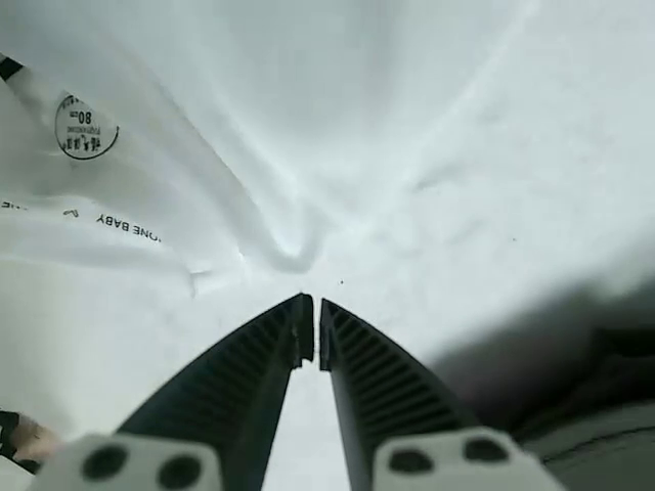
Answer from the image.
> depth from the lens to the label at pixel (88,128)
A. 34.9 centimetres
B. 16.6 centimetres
B
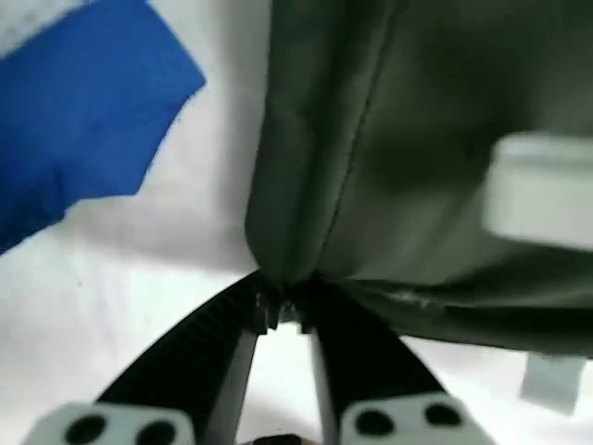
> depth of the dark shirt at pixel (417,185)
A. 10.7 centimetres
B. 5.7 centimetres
A
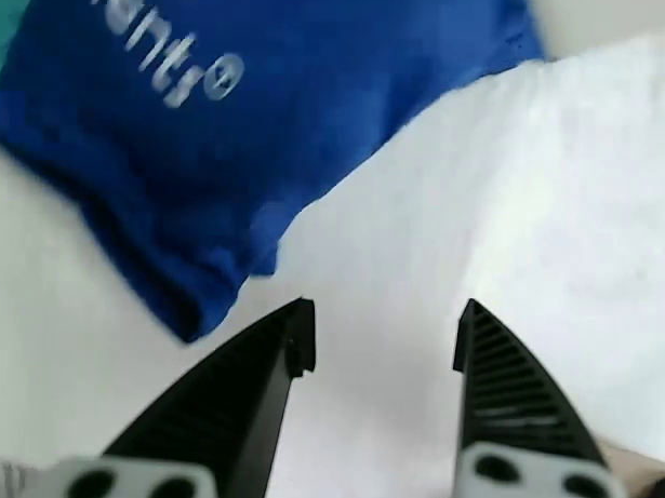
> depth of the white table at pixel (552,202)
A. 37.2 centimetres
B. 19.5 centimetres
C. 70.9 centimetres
B
